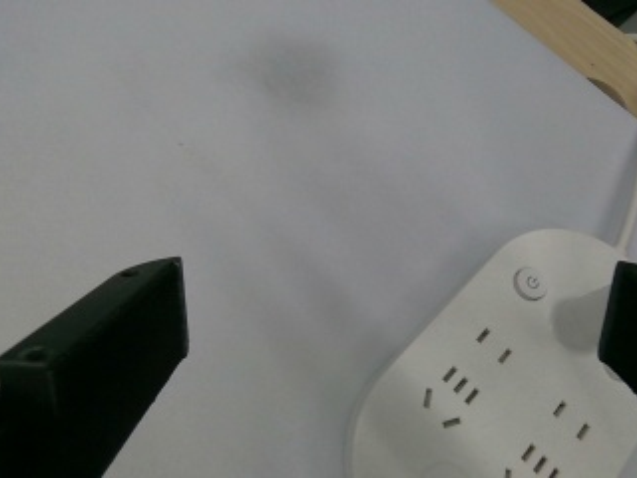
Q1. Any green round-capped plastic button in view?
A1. No

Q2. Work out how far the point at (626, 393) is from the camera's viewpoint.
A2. Approximately 185 millimeters

